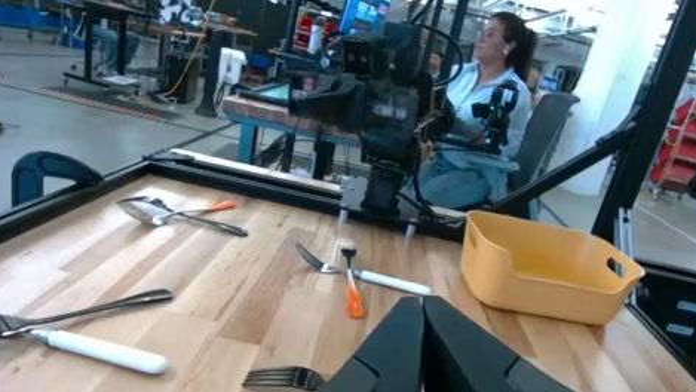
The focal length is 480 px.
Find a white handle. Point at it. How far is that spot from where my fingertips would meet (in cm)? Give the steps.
Where the fingertips would meet: pixel (426, 320), depth ≈ 11.0 cm
White handle: pixel (106, 351), depth ≈ 34.7 cm
Forward = object depth - fingertip depth = 34.7 - 11.0 = 23.7 cm
Right of the fingertips ≈ -21.0 cm
Down from the fingertips ≈ 6.5 cm
Total distance = sqrt(forward^2 + right^2 + down^2) = sqrt(23.7^2 + (-21.0)^2 + 6.5^2) = 32.3 cm
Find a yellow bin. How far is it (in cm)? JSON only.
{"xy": [534, 263], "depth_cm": 68.4}
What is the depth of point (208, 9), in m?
4.680
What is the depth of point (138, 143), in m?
3.805
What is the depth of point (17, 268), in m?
0.429
